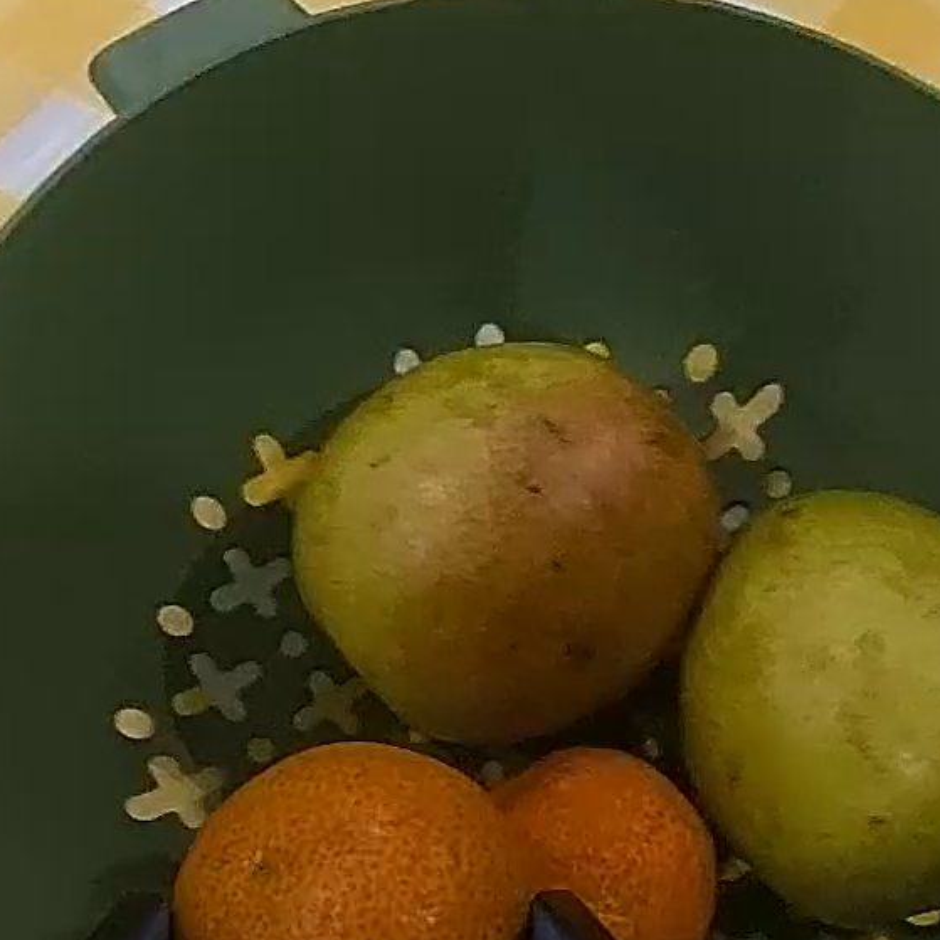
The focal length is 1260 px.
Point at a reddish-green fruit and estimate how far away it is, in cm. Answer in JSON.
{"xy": [501, 538], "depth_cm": 17.7}
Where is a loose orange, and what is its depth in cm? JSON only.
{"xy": [611, 850], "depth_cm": 17.5}
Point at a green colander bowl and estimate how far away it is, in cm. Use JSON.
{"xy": [527, 177], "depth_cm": 20.6}
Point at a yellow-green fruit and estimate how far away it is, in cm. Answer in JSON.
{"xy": [871, 707], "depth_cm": 16.5}
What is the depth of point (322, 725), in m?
0.227
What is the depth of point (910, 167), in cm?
18.2
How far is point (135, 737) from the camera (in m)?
0.216
